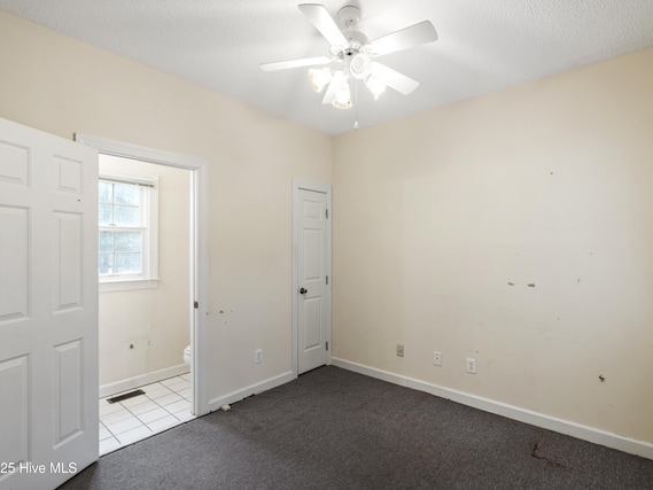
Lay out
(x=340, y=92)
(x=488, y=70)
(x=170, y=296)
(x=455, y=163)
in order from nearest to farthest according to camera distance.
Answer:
(x=340, y=92)
(x=488, y=70)
(x=455, y=163)
(x=170, y=296)

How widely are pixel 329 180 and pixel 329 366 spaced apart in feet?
7.08

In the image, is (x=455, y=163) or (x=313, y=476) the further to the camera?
(x=455, y=163)

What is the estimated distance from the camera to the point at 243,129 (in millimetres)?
3151

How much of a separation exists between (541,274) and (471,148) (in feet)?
3.92

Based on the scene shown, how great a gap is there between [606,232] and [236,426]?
119 inches

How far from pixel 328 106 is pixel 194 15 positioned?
4.72 feet

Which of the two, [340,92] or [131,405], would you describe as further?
[131,405]

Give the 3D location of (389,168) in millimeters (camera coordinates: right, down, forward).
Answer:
(656, -794, 3502)

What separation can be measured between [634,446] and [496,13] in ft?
9.34

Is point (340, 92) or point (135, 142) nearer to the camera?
point (340, 92)

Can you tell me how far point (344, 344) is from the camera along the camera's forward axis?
390 cm

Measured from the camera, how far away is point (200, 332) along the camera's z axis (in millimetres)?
2827

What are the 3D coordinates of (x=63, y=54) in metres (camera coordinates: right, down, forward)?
(-1.62, -1.18, 2.18)

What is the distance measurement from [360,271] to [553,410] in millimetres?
2062

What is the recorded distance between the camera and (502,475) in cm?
202

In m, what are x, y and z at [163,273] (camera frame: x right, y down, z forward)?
(-1.75, 0.31, 3.76)

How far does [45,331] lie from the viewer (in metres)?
1.98

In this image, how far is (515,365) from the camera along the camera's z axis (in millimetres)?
2690

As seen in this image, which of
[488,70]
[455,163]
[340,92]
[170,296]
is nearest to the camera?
[340,92]

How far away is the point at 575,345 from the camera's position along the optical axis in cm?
241

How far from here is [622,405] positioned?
7.30 feet

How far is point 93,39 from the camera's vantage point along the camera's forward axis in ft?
7.34
